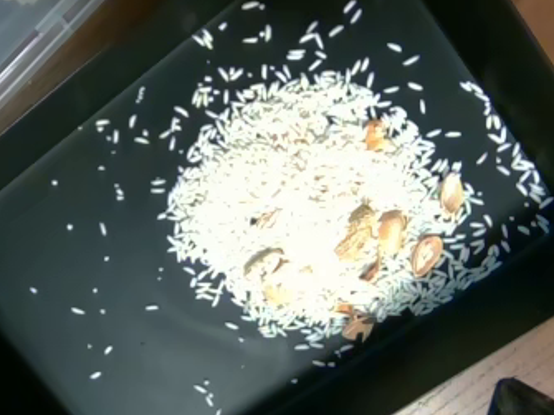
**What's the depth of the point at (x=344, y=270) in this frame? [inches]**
It's 9.8 inches away.

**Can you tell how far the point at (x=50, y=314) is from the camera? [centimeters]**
24.9 centimeters.

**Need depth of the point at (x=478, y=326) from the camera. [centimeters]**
About 23.7 centimeters from the camera.

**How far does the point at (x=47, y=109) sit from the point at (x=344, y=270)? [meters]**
Straight line: 0.148 meters.

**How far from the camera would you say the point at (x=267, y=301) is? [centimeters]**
Maybe 25.2 centimeters.

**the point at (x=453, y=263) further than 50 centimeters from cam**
No.

